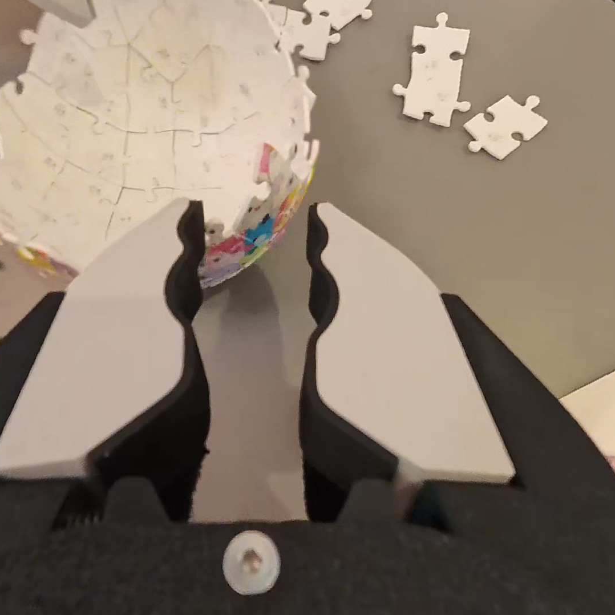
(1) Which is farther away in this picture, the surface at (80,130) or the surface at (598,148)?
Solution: surface at (598,148)
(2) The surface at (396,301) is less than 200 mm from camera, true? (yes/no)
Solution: yes
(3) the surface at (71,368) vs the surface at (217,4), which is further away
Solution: surface at (217,4)
